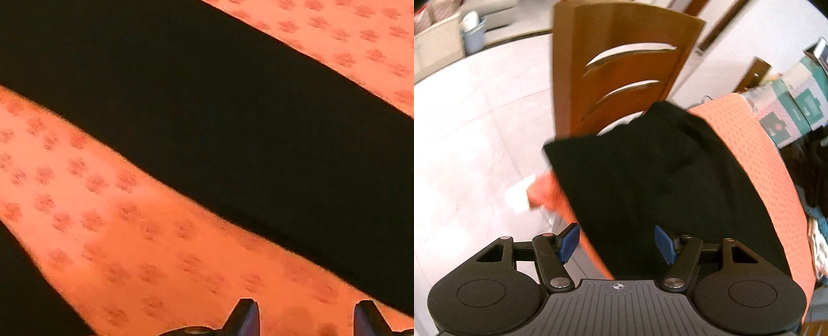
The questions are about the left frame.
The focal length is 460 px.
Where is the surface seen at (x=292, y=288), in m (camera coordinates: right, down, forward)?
(0.045, 0.064, 0.240)

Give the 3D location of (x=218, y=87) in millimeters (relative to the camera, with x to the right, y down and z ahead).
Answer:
(7, -50, 292)

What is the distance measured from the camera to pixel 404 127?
0.869ft

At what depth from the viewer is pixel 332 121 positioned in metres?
0.273

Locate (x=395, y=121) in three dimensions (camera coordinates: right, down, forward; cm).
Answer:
(11.4, -2.9, 26.7)

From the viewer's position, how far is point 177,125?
11.19 inches

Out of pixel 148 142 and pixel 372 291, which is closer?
pixel 372 291

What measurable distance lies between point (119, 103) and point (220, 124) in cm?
6.9

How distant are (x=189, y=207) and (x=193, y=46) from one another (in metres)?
0.112

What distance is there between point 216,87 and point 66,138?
0.102 metres

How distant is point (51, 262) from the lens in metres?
0.262

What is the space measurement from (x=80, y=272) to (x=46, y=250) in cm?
2.7

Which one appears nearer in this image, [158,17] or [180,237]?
[180,237]

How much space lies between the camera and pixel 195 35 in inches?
12.30

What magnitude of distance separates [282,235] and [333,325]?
56 millimetres

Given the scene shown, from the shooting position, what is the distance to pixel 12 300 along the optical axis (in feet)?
0.823

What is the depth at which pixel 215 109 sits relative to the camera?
28.5 cm

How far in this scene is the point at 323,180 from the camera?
0.848 feet

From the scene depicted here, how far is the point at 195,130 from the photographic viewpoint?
0.923 ft

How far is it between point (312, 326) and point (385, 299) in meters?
0.043

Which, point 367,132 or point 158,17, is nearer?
point 367,132
